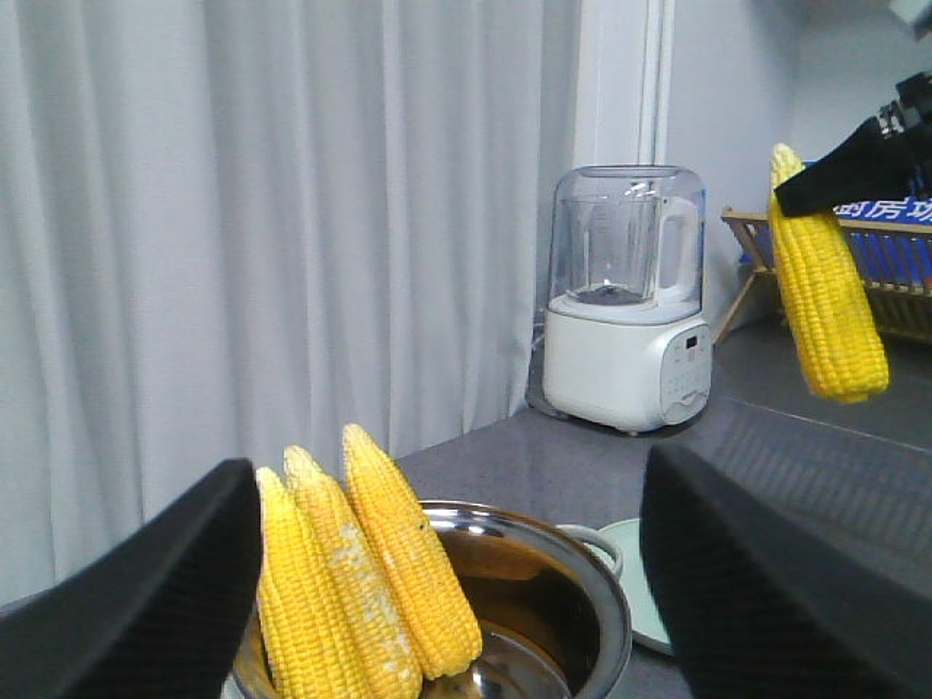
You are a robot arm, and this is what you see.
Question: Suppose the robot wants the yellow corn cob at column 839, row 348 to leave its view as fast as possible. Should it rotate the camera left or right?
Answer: Left

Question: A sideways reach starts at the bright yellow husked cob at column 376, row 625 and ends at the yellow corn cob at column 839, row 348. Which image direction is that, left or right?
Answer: Right

